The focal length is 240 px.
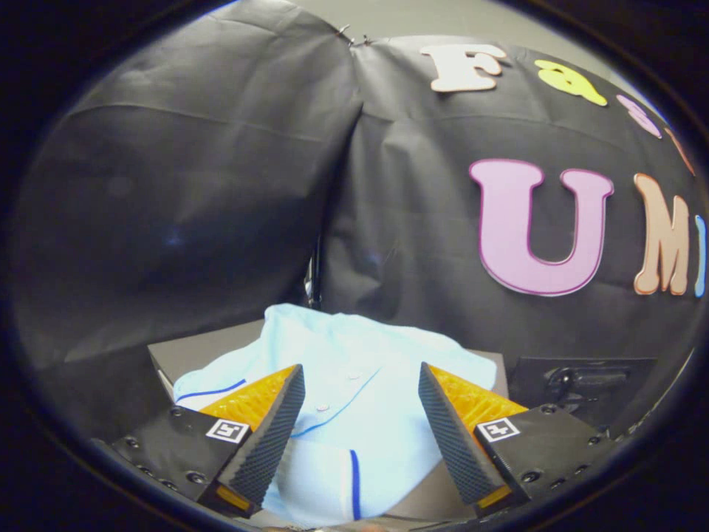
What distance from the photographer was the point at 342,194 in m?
0.52

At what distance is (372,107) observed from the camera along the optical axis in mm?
481

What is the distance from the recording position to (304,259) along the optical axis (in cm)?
51.1

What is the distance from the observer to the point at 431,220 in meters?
0.47

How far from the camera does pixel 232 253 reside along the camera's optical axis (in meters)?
0.37

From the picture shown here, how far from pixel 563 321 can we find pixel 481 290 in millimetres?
204

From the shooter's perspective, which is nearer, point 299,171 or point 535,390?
point 535,390

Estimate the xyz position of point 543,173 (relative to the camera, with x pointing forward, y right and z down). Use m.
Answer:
(0.332, 0.363, -0.216)

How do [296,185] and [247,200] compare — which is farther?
[296,185]

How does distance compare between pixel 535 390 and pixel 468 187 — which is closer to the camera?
pixel 535 390

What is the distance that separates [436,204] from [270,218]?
1.065ft

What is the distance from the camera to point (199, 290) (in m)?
0.34

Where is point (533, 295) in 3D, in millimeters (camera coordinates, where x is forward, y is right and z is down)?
(376, 348, 62)

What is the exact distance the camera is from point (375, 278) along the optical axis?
0.51 m

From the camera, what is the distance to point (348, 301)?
21.13 inches

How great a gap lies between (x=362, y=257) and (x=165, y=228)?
388mm

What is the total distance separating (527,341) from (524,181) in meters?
0.37
